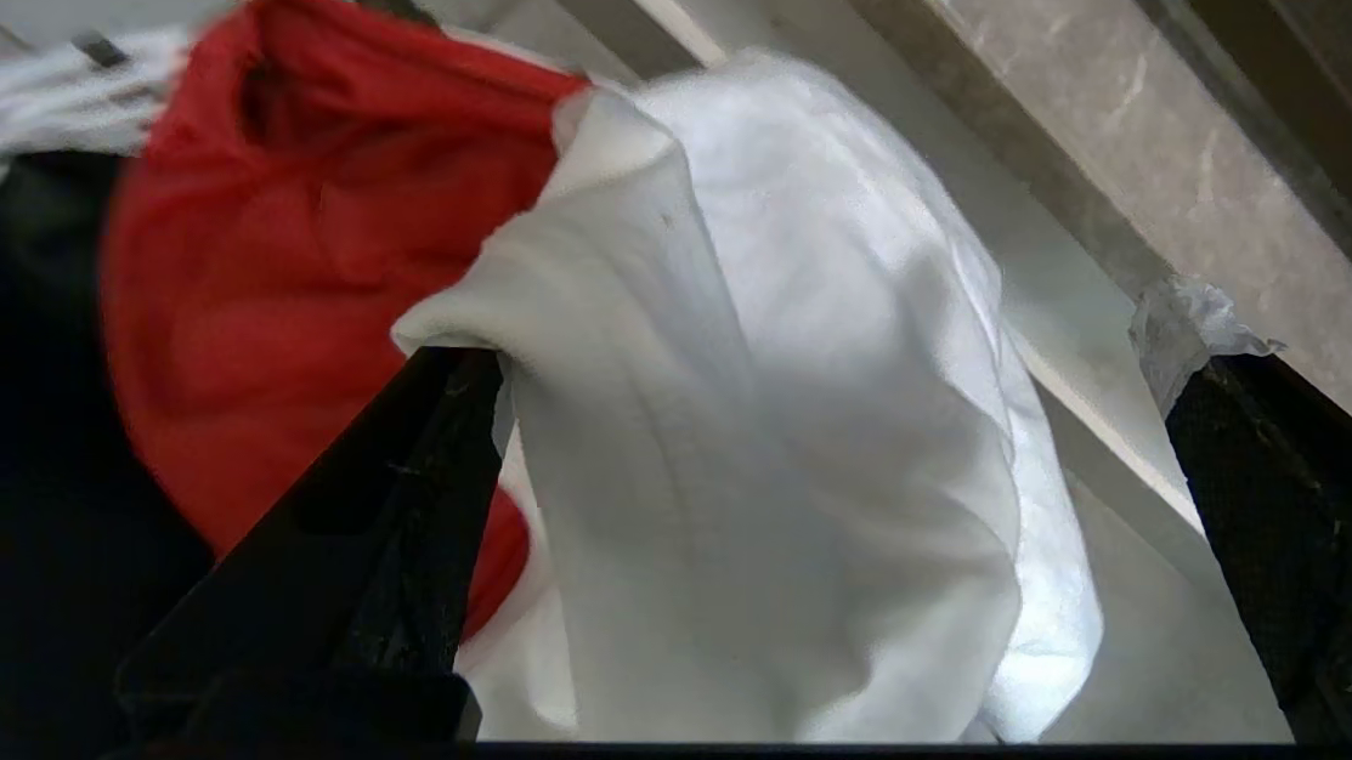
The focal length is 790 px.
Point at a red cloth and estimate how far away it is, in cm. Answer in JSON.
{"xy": [298, 251], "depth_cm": 18.6}
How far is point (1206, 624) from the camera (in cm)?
74.3
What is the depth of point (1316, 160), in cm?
38.4
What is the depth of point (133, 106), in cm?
18.8
